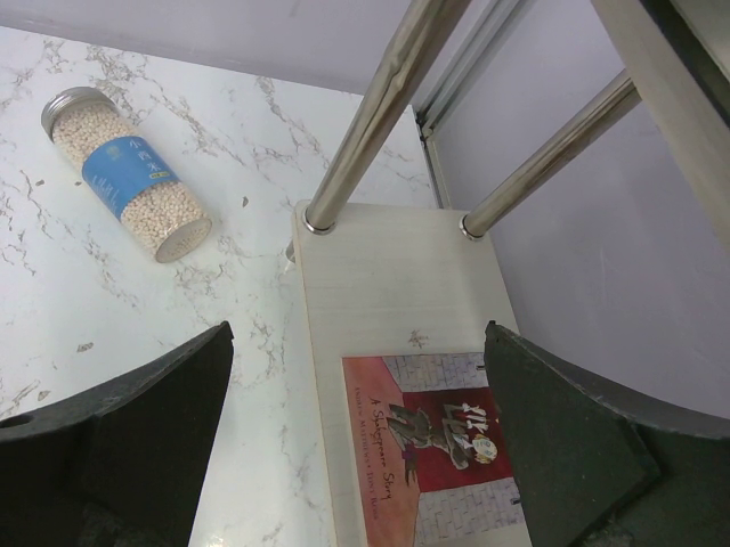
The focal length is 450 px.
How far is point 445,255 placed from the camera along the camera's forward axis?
0.415m

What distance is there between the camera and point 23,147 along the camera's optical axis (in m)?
0.379

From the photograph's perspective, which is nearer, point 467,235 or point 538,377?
point 538,377

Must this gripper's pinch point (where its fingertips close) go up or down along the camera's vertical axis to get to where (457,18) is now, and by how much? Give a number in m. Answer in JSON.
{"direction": "up", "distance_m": 0.146}

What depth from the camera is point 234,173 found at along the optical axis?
447mm

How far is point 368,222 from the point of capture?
398 millimetres

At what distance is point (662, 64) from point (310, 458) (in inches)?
13.65

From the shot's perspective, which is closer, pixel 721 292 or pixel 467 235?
pixel 721 292

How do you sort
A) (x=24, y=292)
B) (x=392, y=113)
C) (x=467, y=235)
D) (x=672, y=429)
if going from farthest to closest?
(x=467, y=235), (x=24, y=292), (x=392, y=113), (x=672, y=429)

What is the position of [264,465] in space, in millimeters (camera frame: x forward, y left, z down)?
(343, 77, 148)

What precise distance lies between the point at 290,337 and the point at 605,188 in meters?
0.307

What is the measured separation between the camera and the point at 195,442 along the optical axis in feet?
0.383

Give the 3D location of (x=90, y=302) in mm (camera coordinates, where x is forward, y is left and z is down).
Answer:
(347, 214, 22)

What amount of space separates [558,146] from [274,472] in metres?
0.331

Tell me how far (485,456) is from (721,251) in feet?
0.725

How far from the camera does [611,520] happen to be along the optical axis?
75 millimetres

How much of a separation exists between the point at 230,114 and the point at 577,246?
0.377 m

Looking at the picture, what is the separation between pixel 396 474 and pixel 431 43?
265 millimetres

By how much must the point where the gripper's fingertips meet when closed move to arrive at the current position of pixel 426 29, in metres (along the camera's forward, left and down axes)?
(0.070, -0.033, -0.142)

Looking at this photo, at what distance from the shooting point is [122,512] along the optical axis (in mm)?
82

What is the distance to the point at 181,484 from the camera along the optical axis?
0.108 m

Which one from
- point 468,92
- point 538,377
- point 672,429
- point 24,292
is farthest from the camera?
point 468,92

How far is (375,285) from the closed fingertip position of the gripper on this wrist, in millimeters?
224

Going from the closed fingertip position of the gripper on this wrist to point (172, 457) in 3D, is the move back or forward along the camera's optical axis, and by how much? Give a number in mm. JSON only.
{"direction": "back", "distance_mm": 46}

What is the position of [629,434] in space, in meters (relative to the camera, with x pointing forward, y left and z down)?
(0.069, -0.042, 0.025)

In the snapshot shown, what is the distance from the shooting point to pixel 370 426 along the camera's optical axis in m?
0.312

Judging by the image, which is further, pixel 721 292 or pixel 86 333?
pixel 86 333
